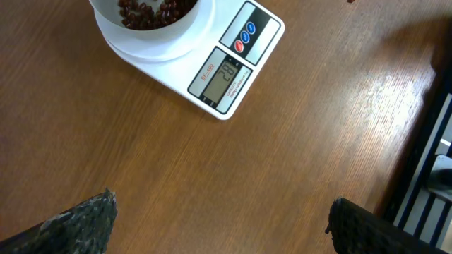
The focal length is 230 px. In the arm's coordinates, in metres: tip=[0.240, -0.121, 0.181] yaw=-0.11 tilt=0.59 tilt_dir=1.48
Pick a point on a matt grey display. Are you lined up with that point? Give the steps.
Matt grey display: pixel (224, 78)
Going straight down, the gripper lands at: (227, 175)
Offset right in the picture ≈ -0.004 m
Offset up in the picture ≈ 0.118 m
Picture right, in the arm's axes = (cos(yaw), sin(yaw)) = (cos(-0.11), sin(-0.11)) = (0.994, -0.110)
Picture up, in the arm's axes = (-sin(yaw), cos(yaw)) = (0.110, 0.994)
Move = offset right × picture right + offset up × picture up = -0.004 × (0.994, -0.110) + 0.118 × (0.110, 0.994) = (0.009, 0.118) m
New position = tip + move = (0.240, -0.121) + (0.009, 0.118) = (0.249, -0.003) m
Length of the move = √(0.009² + 0.118²) = 0.118 m
Lined up (within 0.02 m)? 0.118 ≥ 0.02, so no
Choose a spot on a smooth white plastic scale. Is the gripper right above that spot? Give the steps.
Smooth white plastic scale: pixel (170, 70)
Going straight down, the gripper lands at: (227, 175)
Offset right in the picture ≈ -0.069 m
Offset up in the picture ≈ 0.124 m
Picture right, in the arm's axes = (cos(yaw), sin(yaw)) = (cos(-0.11), sin(-0.11)) = (0.994, -0.110)
Picture up, in the arm's axes = (-sin(yaw), cos(yaw)) = (0.110, 0.994)
Move = offset right × picture right + offset up × picture up = -0.069 × (0.994, -0.110) + 0.124 × (0.110, 0.994) = (-0.055, 0.131) m
New position = tip + move = (0.240, -0.121) + (-0.055, 0.131) = (0.185, 0.010) m
Length of the move = √((-0.055)² + 0.131²) = 0.142 m
Lined up (within 0.02 m)? 0.142 ≥ 0.02, so no
